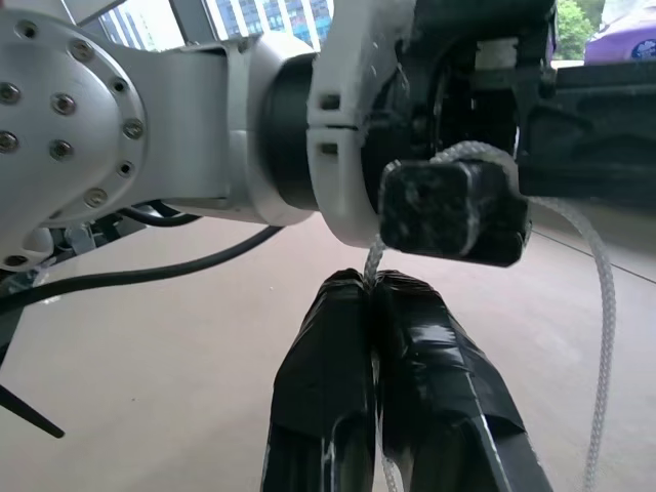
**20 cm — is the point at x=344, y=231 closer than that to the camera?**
yes

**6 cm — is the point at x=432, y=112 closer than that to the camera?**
no

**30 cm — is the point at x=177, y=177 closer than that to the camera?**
yes

